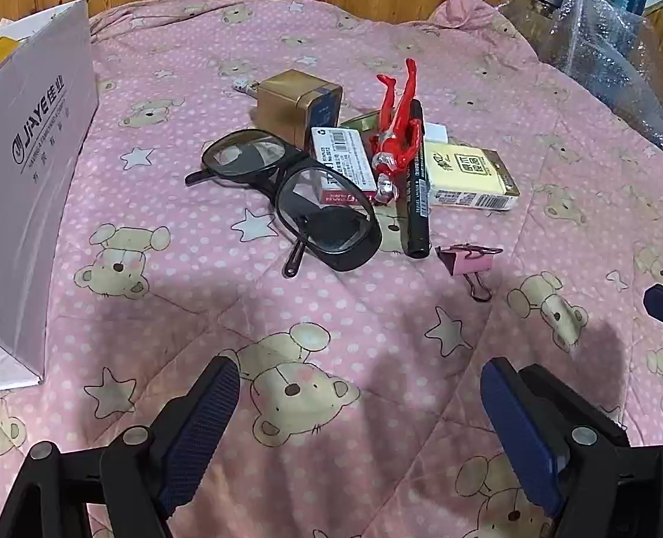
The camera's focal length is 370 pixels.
Q: Order point (x=273, y=473) and point (x=322, y=223) by distance to the camera: which is closest? Reply in plain English.
A: Of point (x=273, y=473) and point (x=322, y=223), the lower depth value goes to point (x=273, y=473).
Q: Order the white-and-red carton seen at (x=342, y=163) and point (x=485, y=76) by distance to the camera: which is closest? Reply in plain English.
A: Of the white-and-red carton seen at (x=342, y=163) and point (x=485, y=76), the lower depth value goes to the white-and-red carton seen at (x=342, y=163).
Q: Order point (x=661, y=240) and point (x=590, y=370) by distance to the camera: which is closest? Reply in plain English.
A: Of point (x=661, y=240) and point (x=590, y=370), the lower depth value goes to point (x=590, y=370).
Q: Order point (x=417, y=524) and point (x=123, y=74) by distance to the camera: which is closest? Reply in plain English.
A: Of point (x=417, y=524) and point (x=123, y=74), the lower depth value goes to point (x=417, y=524).
Q: The white-and-red carton seen at (x=342, y=163) is how far from point (x=322, y=223)? Reply in plain English.
A: Point (x=322, y=223) and the white-and-red carton seen at (x=342, y=163) sit about 0.052 meters from each other.
Q: Next, the distance between point (x=273, y=473) and point (x=485, y=76). Reply in plain English.
A: From point (x=273, y=473) to point (x=485, y=76) it is 0.544 meters.
Q: Measure how far point (x=123, y=74) and point (x=590, y=370) are from each other. Reply in plain English.
A: A string stretched from point (x=123, y=74) to point (x=590, y=370) would measure 0.546 meters.
